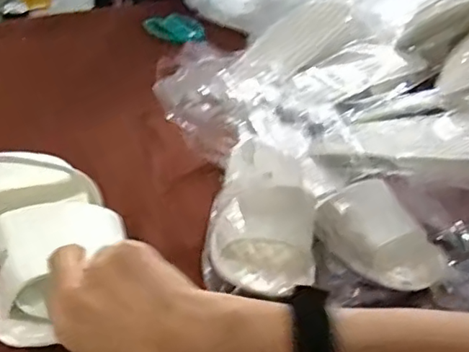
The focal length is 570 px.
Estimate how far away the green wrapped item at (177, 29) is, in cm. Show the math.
Endpoints: (147, 33), (202, 25)
Real size: about 8.8 cm
Apparent size = sqrt((202 - 147)^2 + (33 - 25)^2) = 56 px
Distance from the camera = focal length * real size / apparent size = 570 * 8.8 / 56 = 89.6 cm
